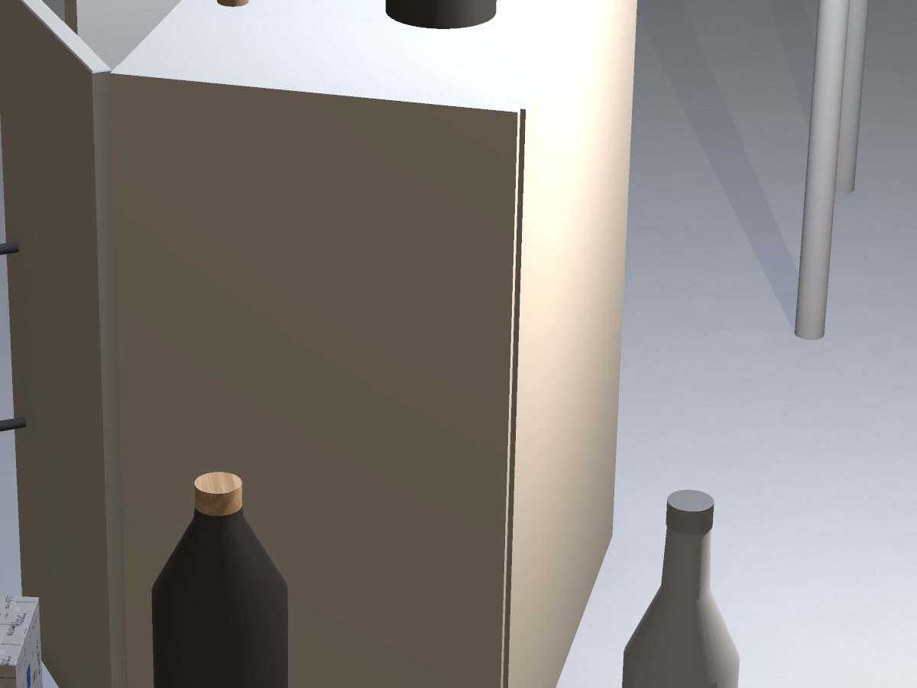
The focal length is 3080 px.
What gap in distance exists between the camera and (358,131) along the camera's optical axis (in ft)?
6.44

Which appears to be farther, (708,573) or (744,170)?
(744,170)

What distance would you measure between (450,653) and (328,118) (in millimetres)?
391

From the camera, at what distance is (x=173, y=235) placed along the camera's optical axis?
2.02 meters

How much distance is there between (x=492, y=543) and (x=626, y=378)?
79.1 centimetres

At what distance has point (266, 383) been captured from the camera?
2.05 metres

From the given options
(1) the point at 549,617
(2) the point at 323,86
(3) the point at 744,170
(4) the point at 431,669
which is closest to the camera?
(2) the point at 323,86

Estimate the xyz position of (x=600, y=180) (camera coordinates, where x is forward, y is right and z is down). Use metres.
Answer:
(2.278, 0.105, -0.121)

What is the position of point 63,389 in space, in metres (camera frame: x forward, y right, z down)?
(2.171, -0.278, 0.032)

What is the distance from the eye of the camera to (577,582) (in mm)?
2388

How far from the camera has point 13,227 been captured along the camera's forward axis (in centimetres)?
222.8

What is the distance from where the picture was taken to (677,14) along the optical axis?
3783mm

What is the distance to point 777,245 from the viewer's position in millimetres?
3130

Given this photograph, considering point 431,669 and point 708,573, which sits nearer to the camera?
point 708,573

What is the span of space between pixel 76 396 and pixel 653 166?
1.29 metres

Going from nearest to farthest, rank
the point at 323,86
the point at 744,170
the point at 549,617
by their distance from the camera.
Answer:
the point at 323,86 < the point at 549,617 < the point at 744,170

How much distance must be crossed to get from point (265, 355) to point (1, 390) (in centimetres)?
79.8

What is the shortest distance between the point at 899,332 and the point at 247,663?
1.14m

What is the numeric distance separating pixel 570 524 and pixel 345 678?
0.27m

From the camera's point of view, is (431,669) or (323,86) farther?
(431,669)

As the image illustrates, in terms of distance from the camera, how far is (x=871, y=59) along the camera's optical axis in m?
3.65

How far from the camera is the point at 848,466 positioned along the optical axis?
2683 millimetres

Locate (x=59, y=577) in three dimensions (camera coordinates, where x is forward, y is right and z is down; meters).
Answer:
(2.265, -0.293, 0.172)
